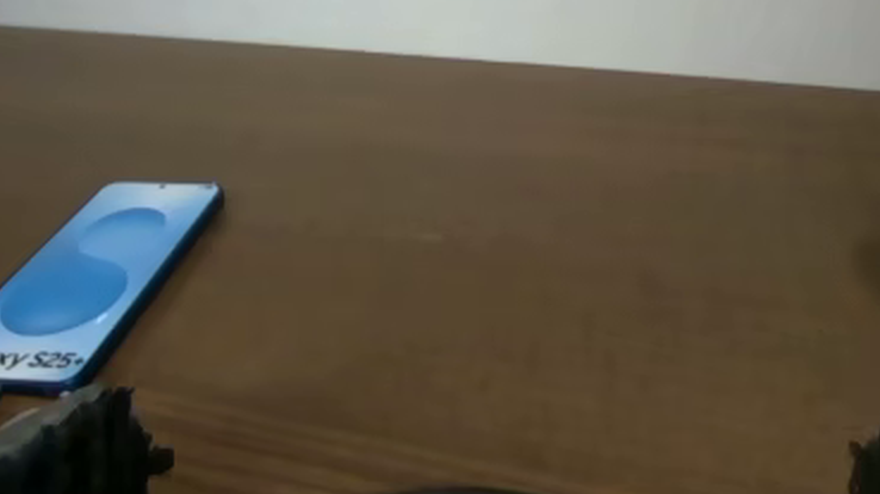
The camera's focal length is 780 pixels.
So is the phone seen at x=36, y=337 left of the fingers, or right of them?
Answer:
Left.
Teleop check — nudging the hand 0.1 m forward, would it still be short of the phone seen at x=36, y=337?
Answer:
Yes.
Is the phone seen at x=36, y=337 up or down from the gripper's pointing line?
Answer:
Down.
